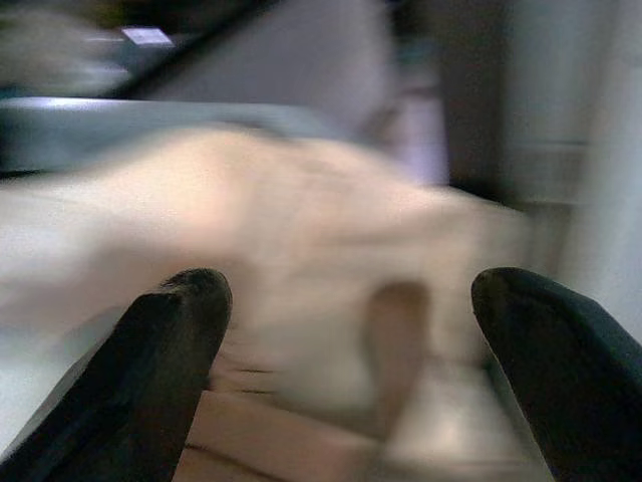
[request] What's the depth of pixel 492,317 in this frame?
Options: 9.3 centimetres | 2.4 centimetres | 4.7 centimetres
[reply] 9.3 centimetres
[request] How far away does pixel 580,308 sit from the point where this was shot?
Options: 6.5 centimetres | 3.8 centimetres | 11.0 centimetres
[reply] 6.5 centimetres
[request] In the actual world, pixel 580,308 is how far from pixel 492,317?
Options: 6.1 centimetres | 2.9 centimetres | 12.8 centimetres | 1.4 centimetres
[reply] 2.9 centimetres
[request] Which is more close to camera, pixel 140,354 or pixel 501,297?
Options: pixel 140,354 | pixel 501,297
[reply] pixel 140,354
[request] If I'm looking through this camera, how far away is pixel 612,416?
Options: 1.5 centimetres | 3.0 centimetres | 6.2 centimetres | 0.7 centimetres
[reply] 6.2 centimetres
[request] How far away from the viewer does pixel 89,382 sit?
Options: 13.3 centimetres | 6.1 centimetres | 2.8 centimetres
[reply] 6.1 centimetres
[request] Tell me how far into the scene pixel 527,325 sits, measured from the camera.
Options: 8.5 centimetres | 28.7 centimetres | 4.6 centimetres | 15.6 centimetres
[reply] 8.5 centimetres
[request] Judging from the image, how far is pixel 527,325 from pixel 612,416?
Options: 4.3 centimetres | 2.5 centimetres
[reply] 2.5 centimetres
